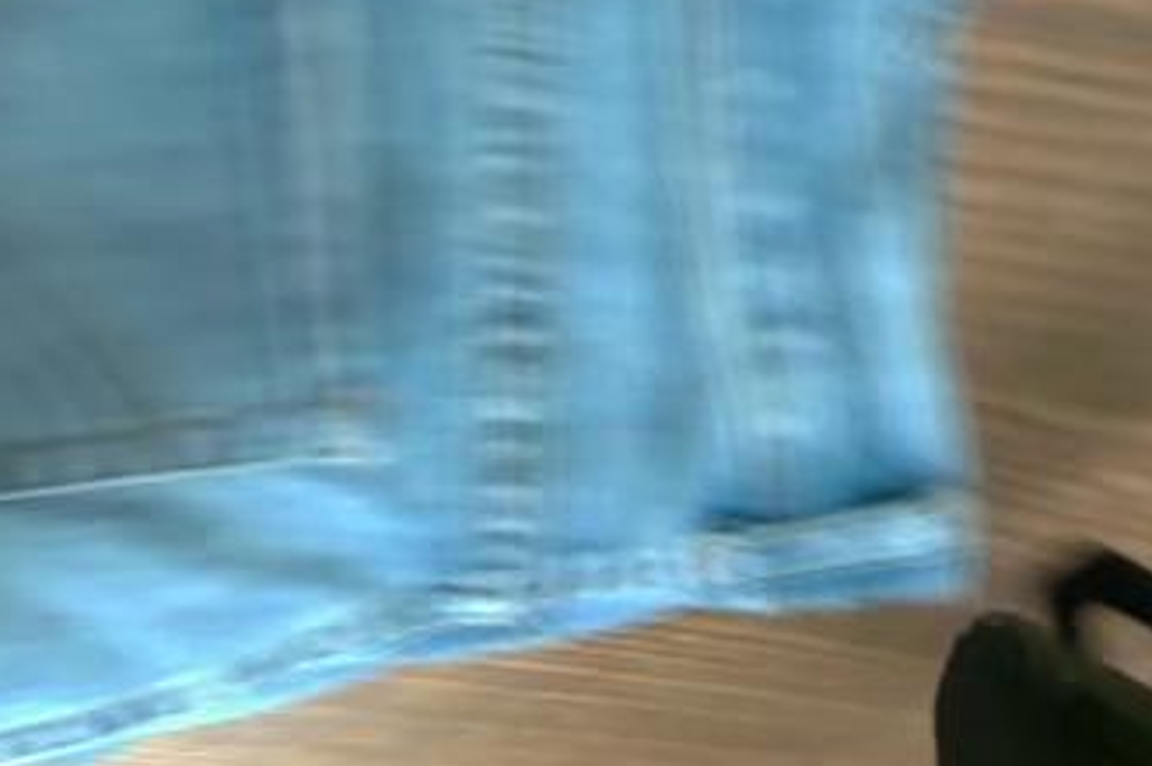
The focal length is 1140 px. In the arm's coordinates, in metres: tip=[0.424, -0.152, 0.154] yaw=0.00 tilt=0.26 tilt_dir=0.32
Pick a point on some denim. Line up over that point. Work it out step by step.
Denim: at (169, 61)
Going straight down, the gripper lands at: (247, 139)
Offset right in the picture ≈ -0.015 m
Offset up in the picture ≈ 0.017 m
Picture right, in the arm's axes = (cos(yaw), sin(yaw)) = (cos(0.00), sin(0.00)) = (1.000, 0.000)
Picture up, in the arm's axes = (-sin(yaw), cos(yaw)) = (0.000, 1.000)
Move = offset right × picture right + offset up × picture up = -0.015 × (1.000, 0.000) + 0.017 × (0.000, 1.000) = (-0.015, 0.017) m
Goal = tip + move = (0.424, -0.152) + (-0.015, 0.017) = (0.409, -0.135) m
Length of the move = √((-0.015)² + 0.017²) = 0.023 m
Lined up before moving (within 0.02 m)? 0.023 ≥ 0.02, so no
